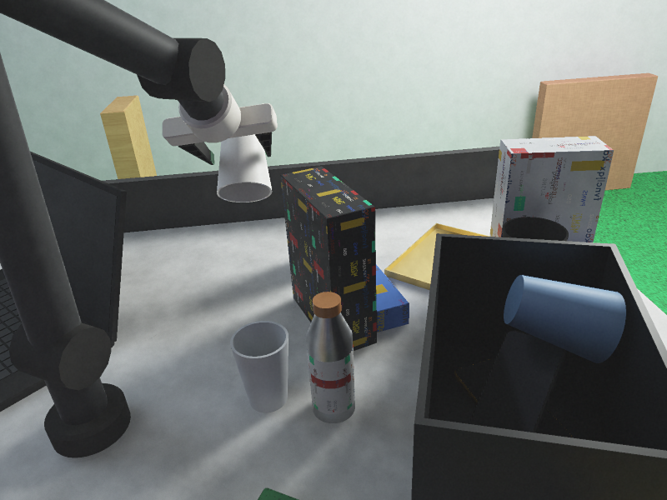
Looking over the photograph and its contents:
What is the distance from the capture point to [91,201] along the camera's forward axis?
0.735 m

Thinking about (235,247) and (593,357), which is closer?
(593,357)

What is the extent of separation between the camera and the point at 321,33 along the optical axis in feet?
8.781

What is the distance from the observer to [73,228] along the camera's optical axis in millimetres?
775

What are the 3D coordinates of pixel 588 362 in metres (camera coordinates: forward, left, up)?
(0.647, -0.315, -0.140)

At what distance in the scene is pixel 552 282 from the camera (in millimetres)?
534

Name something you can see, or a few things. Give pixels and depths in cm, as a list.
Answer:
- box (552,182): 77.4 cm
- cup (567,316): 51.1 cm

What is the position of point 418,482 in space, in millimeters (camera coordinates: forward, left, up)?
(416, -68, -185)

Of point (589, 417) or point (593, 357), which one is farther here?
point (589, 417)

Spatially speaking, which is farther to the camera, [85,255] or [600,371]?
[85,255]

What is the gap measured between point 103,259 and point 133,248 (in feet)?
0.912

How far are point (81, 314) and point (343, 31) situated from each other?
7.513ft

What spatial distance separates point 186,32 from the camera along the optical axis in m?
2.616

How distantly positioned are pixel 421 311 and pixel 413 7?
7.568 feet

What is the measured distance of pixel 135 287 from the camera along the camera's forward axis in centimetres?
88.1

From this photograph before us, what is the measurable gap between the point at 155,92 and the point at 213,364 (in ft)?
1.159

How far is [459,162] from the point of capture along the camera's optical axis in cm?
106.8

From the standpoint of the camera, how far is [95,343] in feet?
1.809
